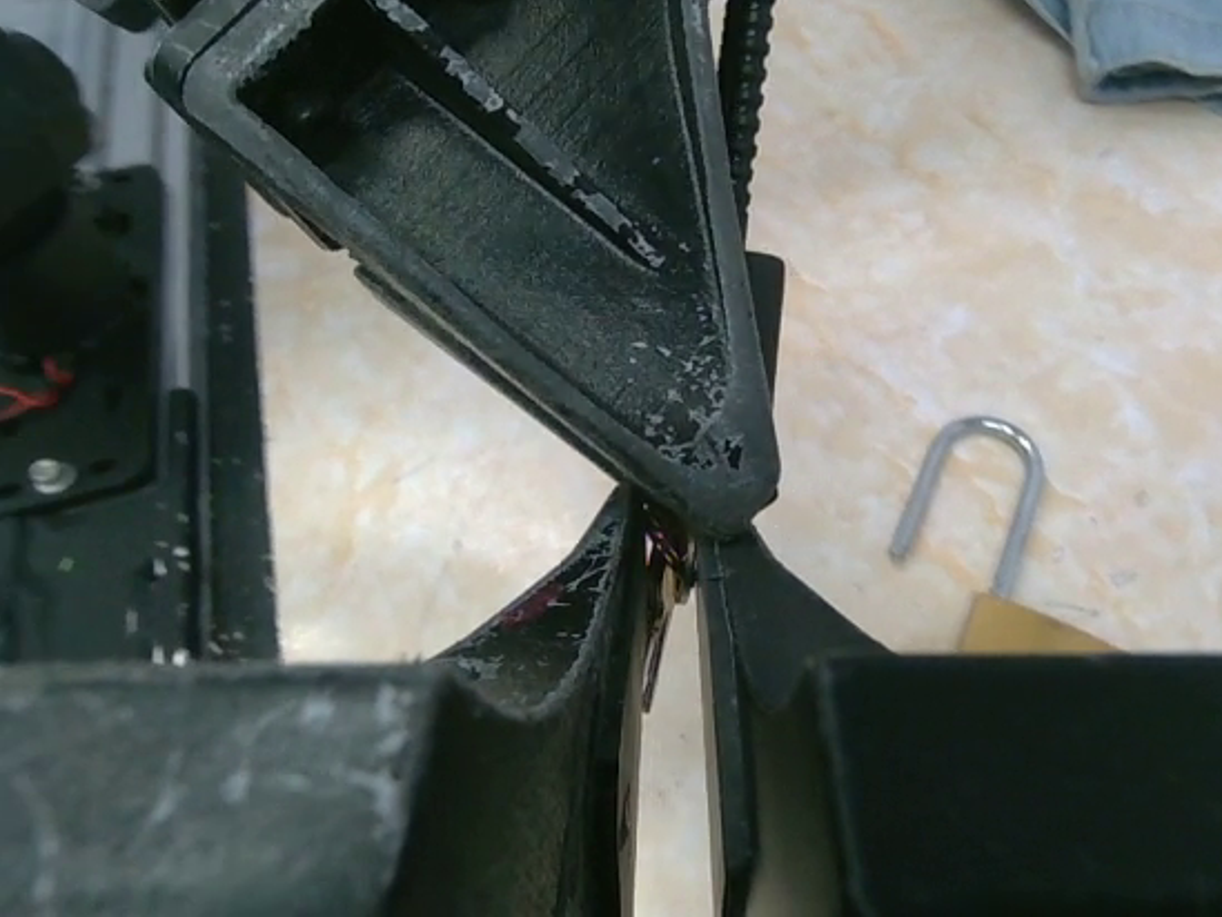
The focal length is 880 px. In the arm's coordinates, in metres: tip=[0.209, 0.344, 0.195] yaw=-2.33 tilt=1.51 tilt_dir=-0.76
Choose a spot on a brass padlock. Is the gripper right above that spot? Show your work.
Brass padlock: pixel (1002, 626)
Where the gripper would land: (681, 508)
Offset right in the image ≈ 0.116 m
Offset up in the image ≈ 0.045 m (measured parallel to the ground, though from here the point appears below the landing spot)
Image right, in the arm's axes = (cos(yaw), sin(yaw)) = (cos(-2.33), sin(-2.33)) = (-0.688, -0.725)
Image up, in the arm's axes = (-sin(yaw), cos(yaw)) = (0.725, -0.688)
Move = offset right · image right + offset up · image up = 0.116 · (-0.688, -0.725) + 0.045 · (0.725, -0.688) = (-0.047, -0.115) m
New position = tip + move = (0.209, 0.344) + (-0.047, -0.115) = (0.162, 0.229) m
Distance to move = √((-0.047)² + (-0.115)²) = 0.124 m
Lined up (within 0.02 m)? 0.124 ≥ 0.02, so no
